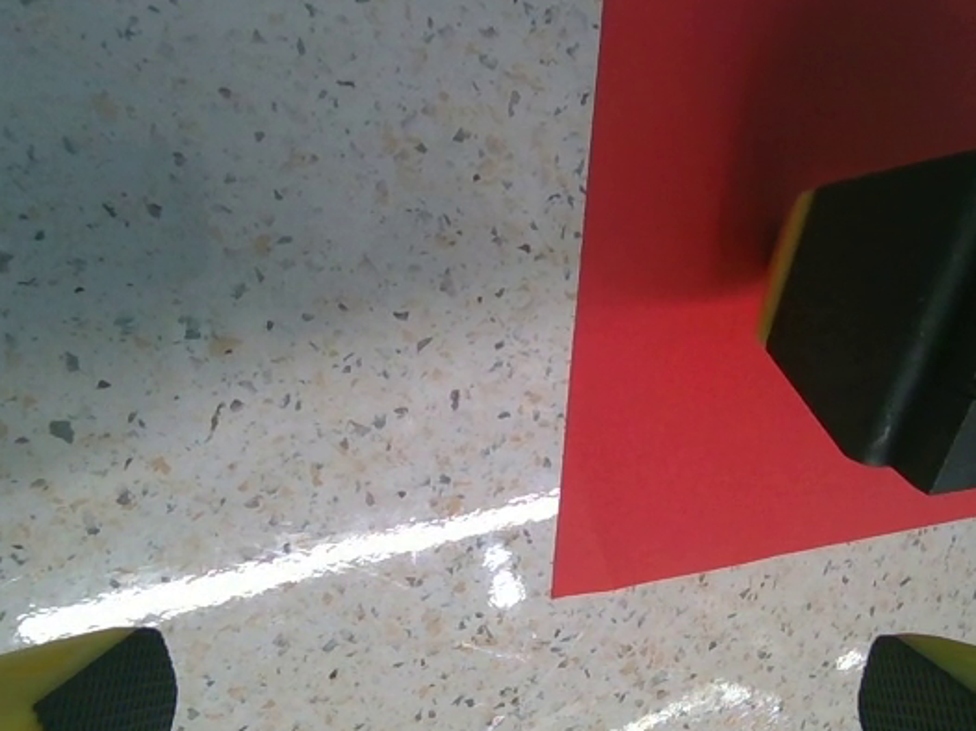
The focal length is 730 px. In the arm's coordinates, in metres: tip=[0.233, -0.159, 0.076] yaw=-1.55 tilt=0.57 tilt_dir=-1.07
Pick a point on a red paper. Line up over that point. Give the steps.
Red paper: pixel (761, 78)
Spot straight below the gripper: (358, 505)
Error right in the picture ≈ 0.105 m
Error up in the picture ≈ 0.092 m
Picture right, in the arm's axes = (cos(yaw), sin(yaw)) = (cos(-1.55), sin(-1.55)) = (0.021, -1.000)
Picture up, in the arm's axes = (-sin(yaw), cos(yaw)) = (1.000, 0.021)
Move = error right × picture right + error up × picture up = 0.105 × (0.021, -1.000) + 0.092 × (1.000, 0.021) = (0.094, -0.103) m
New position = tip + move = (0.233, -0.159) + (0.094, -0.103) = (0.327, -0.262) m
Distance to move = √(0.094² + (-0.103)²) = 0.139 m
Lined up already (within 0.02 m)? 0.139 ≥ 0.02, so no
